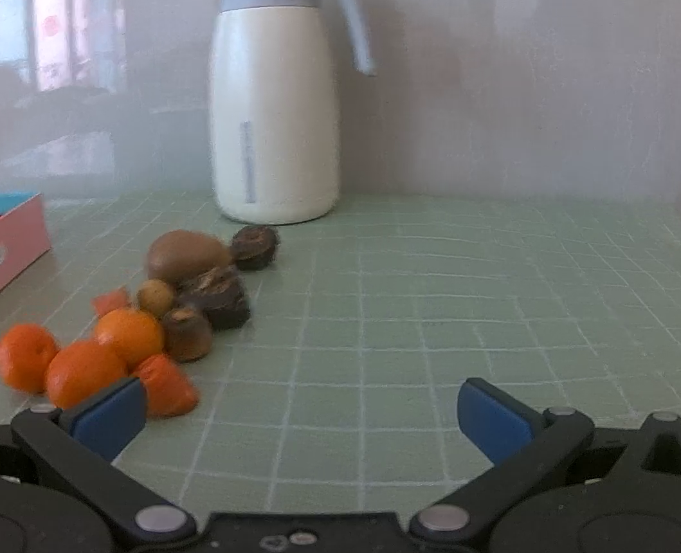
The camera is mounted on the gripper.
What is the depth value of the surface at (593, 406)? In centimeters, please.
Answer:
22.3
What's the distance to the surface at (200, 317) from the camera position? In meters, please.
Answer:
0.265
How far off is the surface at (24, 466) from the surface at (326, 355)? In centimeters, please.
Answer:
20.9
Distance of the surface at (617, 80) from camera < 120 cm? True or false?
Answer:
true
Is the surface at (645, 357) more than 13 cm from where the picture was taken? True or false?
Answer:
true
